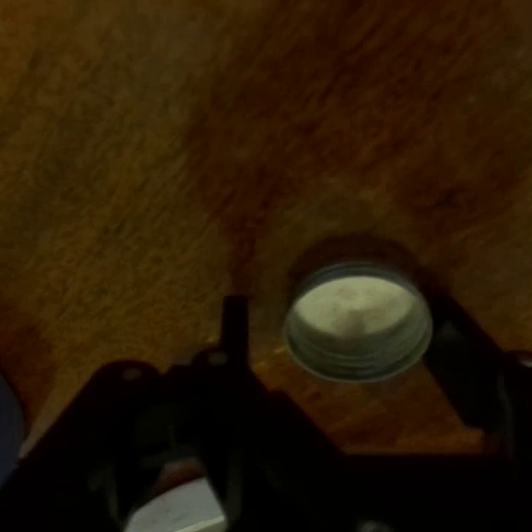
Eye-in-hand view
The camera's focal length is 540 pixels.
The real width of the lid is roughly 0.044 m.
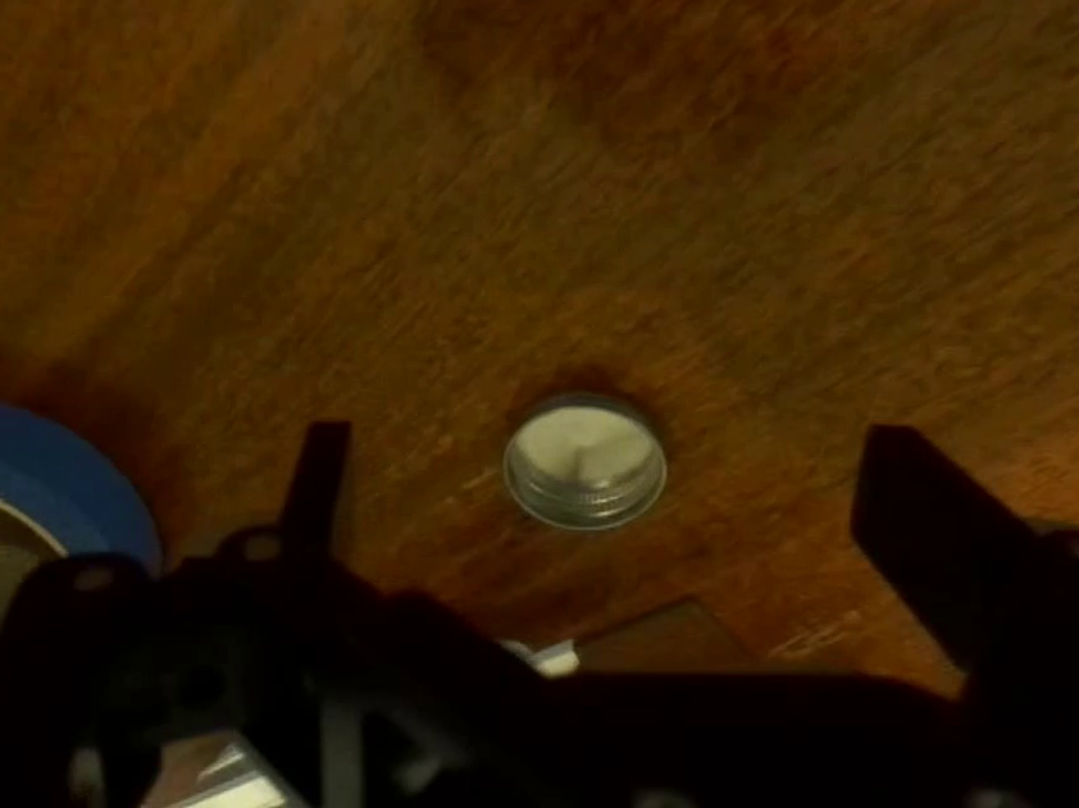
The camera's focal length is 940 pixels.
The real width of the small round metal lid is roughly 0.046 m.
